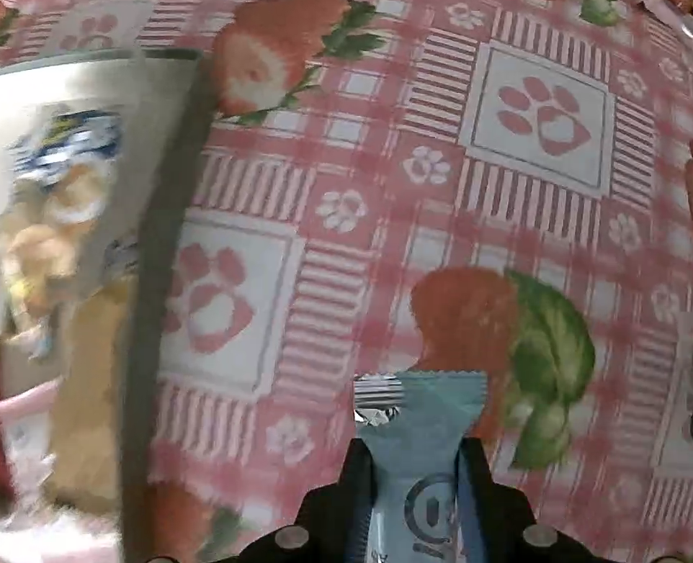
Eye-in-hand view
Depth to pixel (238,289), please. (in centimeters) -> about 18.8cm
For the log: distance between pixel (238,289) and pixel (235,55) in centimeters? -> about 12.3cm
Tell me how far into the scene pixel (169,427) sits, measured from the camera. (in centimeters) -> about 18.0cm
From this vantage point, how far off is pixel (677,226) in centimeters? -> about 18.9cm
What is the Euclidean distance between pixel (169,427) and pixel (677,226) in centimeters? -> about 27.4cm
